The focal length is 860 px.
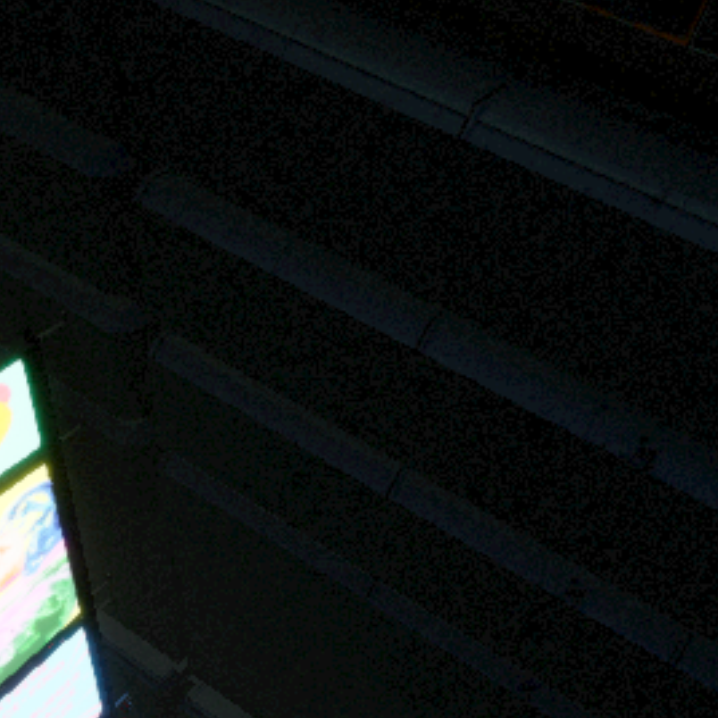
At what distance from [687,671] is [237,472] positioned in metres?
2.56

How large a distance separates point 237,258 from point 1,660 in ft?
12.4

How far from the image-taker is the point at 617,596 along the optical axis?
3.73 meters

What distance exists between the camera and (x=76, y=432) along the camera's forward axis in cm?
553

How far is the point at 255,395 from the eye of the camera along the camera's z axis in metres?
4.47

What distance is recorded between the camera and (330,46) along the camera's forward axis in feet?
10.2

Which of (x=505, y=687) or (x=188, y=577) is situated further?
(x=188, y=577)

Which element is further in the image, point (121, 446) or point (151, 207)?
point (121, 446)

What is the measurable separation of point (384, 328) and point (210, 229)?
95 cm

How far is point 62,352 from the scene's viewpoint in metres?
5.23

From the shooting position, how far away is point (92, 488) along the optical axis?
6547 mm

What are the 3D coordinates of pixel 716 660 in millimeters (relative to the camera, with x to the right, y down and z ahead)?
(1563, 1316, 3531)

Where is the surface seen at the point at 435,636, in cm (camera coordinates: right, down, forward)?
(43, 153, 459)

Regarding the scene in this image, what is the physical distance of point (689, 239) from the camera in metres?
2.59

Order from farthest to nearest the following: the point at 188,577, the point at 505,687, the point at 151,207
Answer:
the point at 188,577
the point at 505,687
the point at 151,207

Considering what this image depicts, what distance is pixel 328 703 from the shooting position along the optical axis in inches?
245

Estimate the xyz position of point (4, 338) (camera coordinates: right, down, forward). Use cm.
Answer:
(-217, -11, 557)

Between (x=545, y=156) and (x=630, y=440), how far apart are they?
113cm

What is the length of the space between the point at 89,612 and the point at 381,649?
9.06ft

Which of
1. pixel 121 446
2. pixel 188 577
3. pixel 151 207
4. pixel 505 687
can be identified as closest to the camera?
pixel 151 207

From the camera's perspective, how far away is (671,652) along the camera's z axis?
3.60 metres

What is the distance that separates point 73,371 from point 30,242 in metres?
0.85
